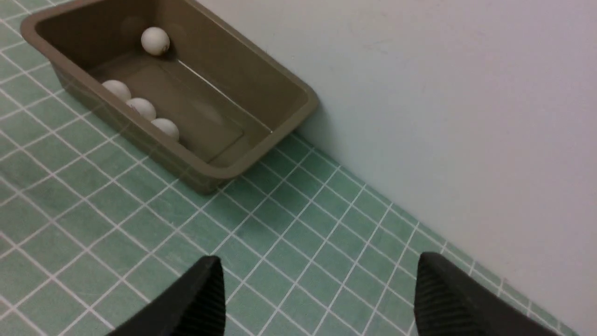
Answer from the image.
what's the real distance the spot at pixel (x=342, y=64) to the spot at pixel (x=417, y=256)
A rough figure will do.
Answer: 286 millimeters.
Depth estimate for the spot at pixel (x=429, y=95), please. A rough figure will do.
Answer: 514 millimeters.
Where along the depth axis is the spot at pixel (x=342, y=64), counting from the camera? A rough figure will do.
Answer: 550 millimeters.
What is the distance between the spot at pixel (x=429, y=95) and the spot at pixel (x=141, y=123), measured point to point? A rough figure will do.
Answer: 334 millimeters.
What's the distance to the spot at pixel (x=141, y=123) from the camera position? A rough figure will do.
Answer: 454 millimeters.
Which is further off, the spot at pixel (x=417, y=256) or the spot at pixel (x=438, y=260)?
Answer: The spot at pixel (x=417, y=256).
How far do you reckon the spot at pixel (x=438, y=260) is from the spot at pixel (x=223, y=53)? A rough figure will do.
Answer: 561 millimeters.
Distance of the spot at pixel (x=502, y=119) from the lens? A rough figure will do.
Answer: 485 millimeters.
